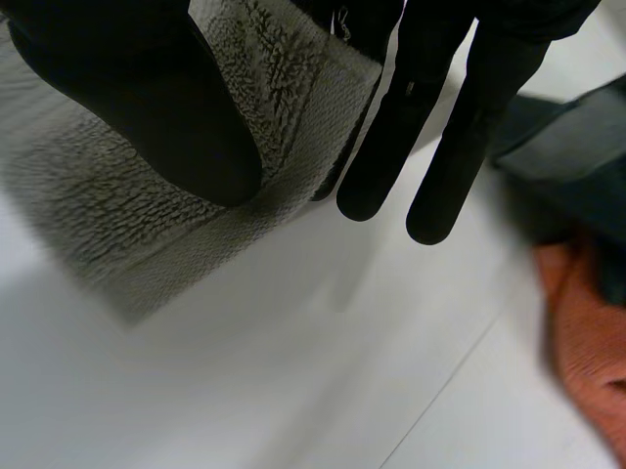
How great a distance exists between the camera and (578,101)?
20.0cm

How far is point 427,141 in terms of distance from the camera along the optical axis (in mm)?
254

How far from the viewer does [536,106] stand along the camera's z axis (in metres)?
0.267

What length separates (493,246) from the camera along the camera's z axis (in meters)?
0.251

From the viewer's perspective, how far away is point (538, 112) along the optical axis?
0.862 feet

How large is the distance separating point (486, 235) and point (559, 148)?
0.235ft

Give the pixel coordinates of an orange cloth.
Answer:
(588,331)

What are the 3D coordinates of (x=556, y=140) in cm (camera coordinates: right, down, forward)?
(12.7, -4.7, 19.7)

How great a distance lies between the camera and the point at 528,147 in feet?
0.666

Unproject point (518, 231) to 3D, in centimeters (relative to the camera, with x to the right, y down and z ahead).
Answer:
(14.4, 0.0, 26.4)

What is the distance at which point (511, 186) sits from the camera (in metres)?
0.270

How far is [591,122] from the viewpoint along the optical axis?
19.7 cm
